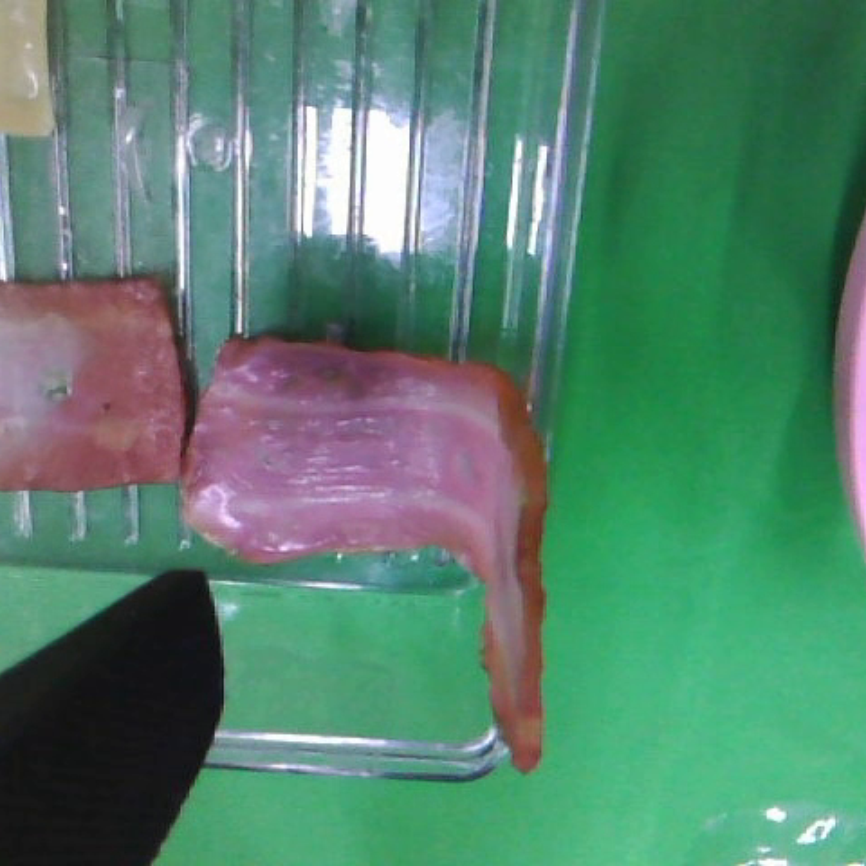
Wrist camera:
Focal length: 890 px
Operator: Need depth of the slice located at (89, 377) from the camera. Report lengths in inches. Round it. Answer in a sentence.
Robot: The depth of the slice located at (89, 377) is 7 in.
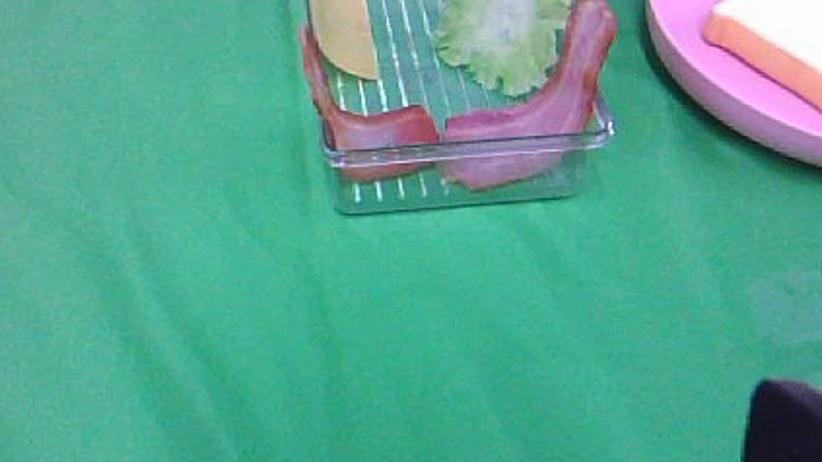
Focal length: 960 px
Operator: Need depth of the bacon located at (558, 109) from the camera. Report lengths in inches. Round it. Answer in a sentence.
Robot: The depth of the bacon located at (558, 109) is 19 in.
